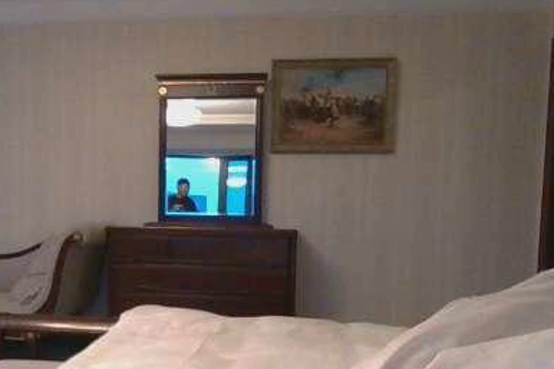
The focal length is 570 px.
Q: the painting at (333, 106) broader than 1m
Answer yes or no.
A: No
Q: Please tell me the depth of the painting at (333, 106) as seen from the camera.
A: Looks like 3.59m.
